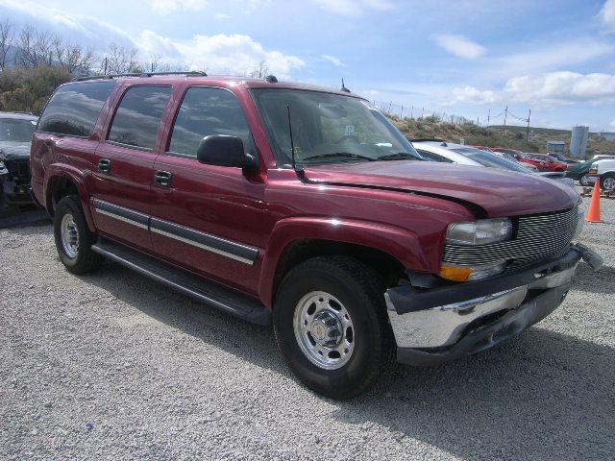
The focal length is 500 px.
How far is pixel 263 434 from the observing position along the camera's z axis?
268cm

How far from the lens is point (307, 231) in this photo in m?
2.94

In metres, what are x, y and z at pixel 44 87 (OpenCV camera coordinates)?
(-16.56, -8.99, 31.69)

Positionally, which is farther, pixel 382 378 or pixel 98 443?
pixel 382 378

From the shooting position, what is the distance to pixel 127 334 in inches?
153

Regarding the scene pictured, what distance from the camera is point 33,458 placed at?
7.98 ft

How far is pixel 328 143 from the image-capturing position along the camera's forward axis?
11.8 ft

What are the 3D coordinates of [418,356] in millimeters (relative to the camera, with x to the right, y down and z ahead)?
(580, 661, 2629)

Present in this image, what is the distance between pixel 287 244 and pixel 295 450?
1.16m

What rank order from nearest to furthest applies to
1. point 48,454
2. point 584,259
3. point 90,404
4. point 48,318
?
point 48,454
point 90,404
point 584,259
point 48,318

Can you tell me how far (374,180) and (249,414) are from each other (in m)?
1.51

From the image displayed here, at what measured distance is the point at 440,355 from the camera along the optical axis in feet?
8.54

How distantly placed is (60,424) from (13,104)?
1198 inches

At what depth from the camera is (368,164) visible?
339 centimetres

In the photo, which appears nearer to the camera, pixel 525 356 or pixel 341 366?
pixel 341 366

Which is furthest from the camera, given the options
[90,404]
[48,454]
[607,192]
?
[607,192]

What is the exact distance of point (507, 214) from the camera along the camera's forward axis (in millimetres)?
2609

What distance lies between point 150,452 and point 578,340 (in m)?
3.33

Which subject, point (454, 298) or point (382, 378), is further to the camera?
point (382, 378)

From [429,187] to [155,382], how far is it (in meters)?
2.07

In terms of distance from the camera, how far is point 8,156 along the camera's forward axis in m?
7.67

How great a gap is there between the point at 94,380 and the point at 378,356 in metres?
1.80

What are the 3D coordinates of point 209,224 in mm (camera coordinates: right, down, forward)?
(-693, -44, 3572)
